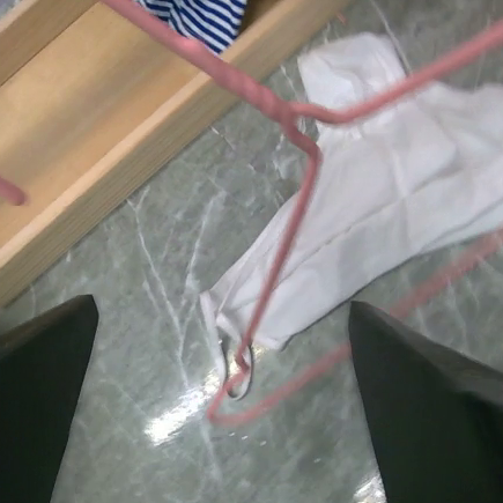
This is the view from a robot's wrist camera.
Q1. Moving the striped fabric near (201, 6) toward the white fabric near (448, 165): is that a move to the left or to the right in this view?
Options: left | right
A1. right

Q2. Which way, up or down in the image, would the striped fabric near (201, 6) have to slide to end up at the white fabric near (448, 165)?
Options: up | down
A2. down

